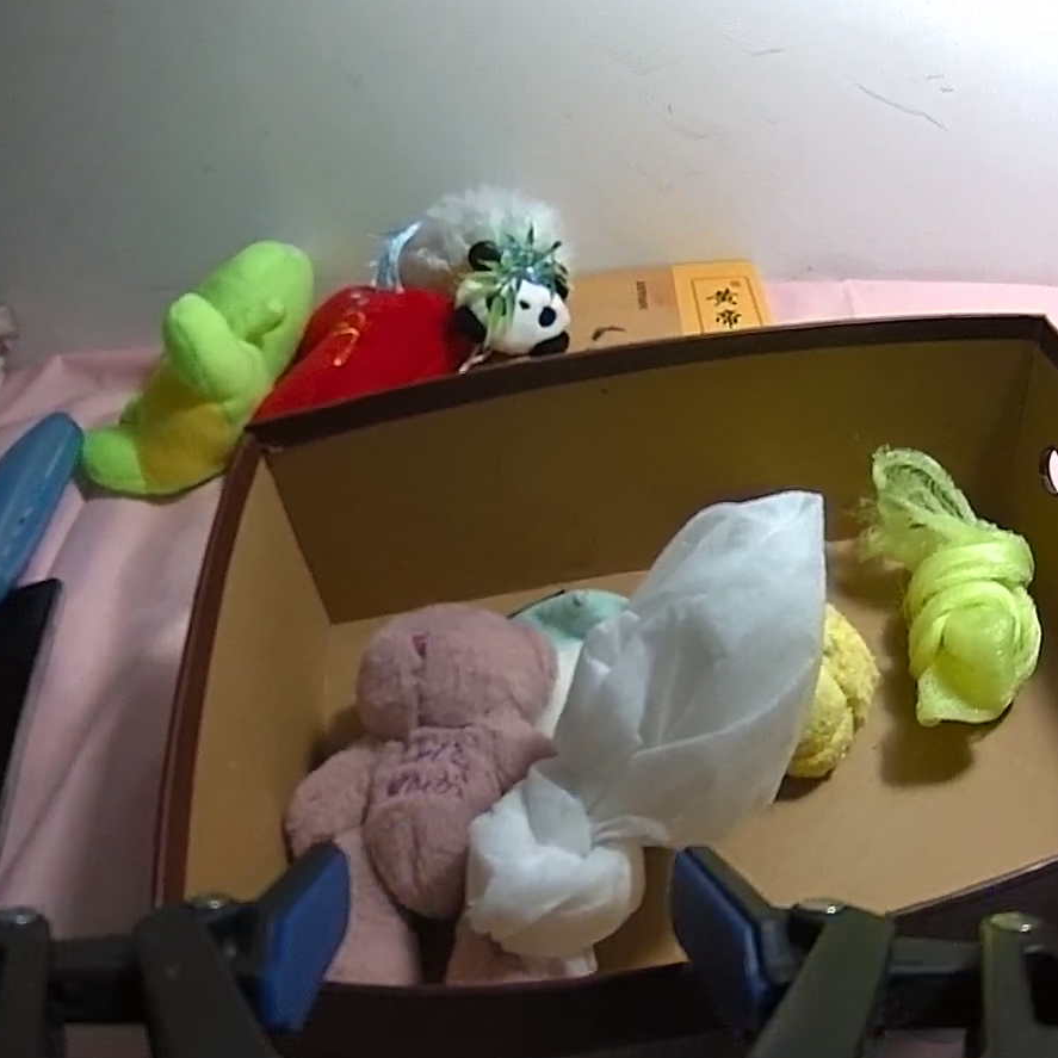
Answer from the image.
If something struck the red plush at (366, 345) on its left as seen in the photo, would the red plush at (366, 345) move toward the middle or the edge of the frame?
the middle
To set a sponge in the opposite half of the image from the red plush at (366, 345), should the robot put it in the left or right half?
right
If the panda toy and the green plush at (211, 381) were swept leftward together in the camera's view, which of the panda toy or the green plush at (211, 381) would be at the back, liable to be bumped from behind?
the panda toy
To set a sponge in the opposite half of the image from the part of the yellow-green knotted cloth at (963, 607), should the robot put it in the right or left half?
left
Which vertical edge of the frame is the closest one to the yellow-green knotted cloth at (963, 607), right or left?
right
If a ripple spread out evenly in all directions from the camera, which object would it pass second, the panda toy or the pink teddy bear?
the panda toy
